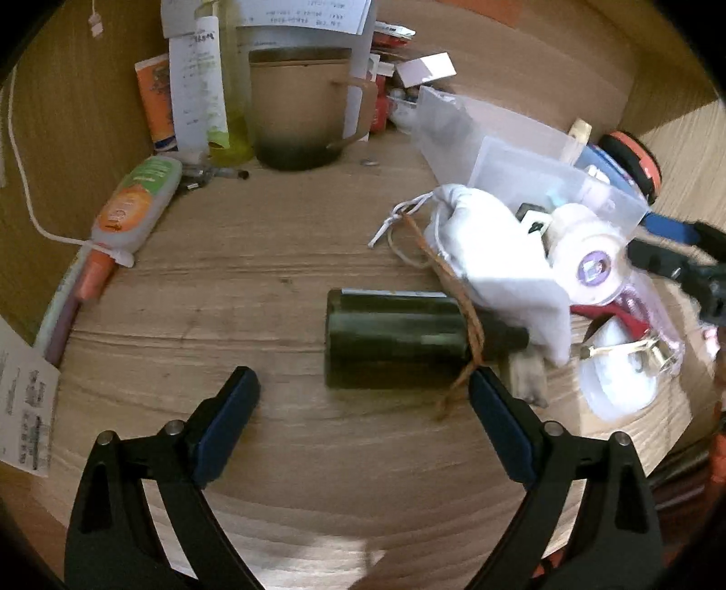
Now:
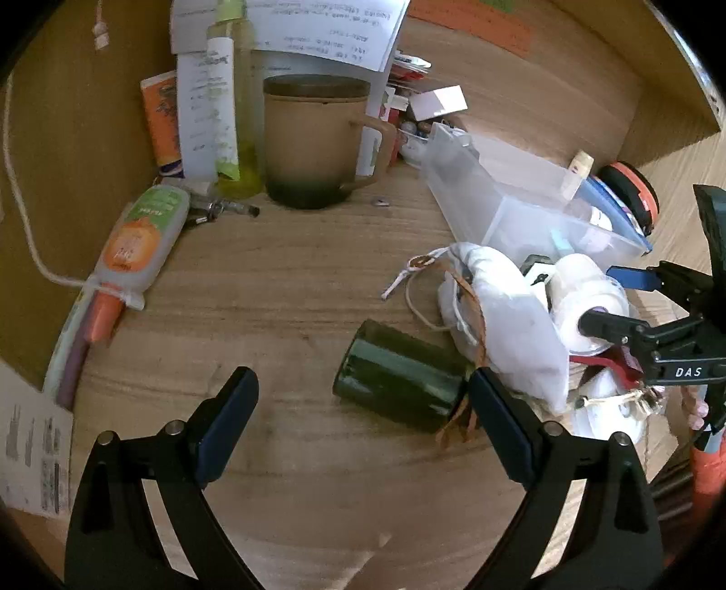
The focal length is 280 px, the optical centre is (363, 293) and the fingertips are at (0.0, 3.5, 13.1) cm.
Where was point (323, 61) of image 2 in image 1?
[305, 31]
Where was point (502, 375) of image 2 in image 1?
[492, 313]
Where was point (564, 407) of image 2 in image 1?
[569, 359]
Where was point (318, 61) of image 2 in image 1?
[300, 31]
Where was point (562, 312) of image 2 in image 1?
[559, 255]
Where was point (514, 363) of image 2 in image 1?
[505, 299]
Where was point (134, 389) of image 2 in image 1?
[118, 340]
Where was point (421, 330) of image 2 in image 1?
[406, 273]
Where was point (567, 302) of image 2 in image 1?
[564, 245]
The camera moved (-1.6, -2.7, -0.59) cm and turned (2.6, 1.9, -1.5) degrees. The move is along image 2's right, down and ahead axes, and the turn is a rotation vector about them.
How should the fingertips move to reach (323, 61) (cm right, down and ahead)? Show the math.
Same point in image 1: (305, 31)
Lens distortion: too large to triangulate
Estimated depth ≈ 19.1 cm
Right of the camera ≈ -3.7 cm
Down from the camera ≈ -21.5 cm
Offset = (right, down, depth) − fingertips = (-3.7, -21.5, 19.1) − (0.0, 3.5, 13.1) = (-3.7, -25.0, 6.0) cm
Would closing now pinch that exact spot? no
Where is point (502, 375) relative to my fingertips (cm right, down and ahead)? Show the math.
Same point in image 1: (492, 313)
Lens distortion: too large to triangulate
Estimated depth ≈ 13.1 cm
Right of the camera ≈ 7.4 cm
Down from the camera ≈ 4.3 cm
Offset = (right, down, depth) − fingertips = (7.4, 4.3, 13.1) − (0.0, 3.5, 13.1) = (7.4, 0.8, 0.0) cm
Would closing now pinch that exact spot? no
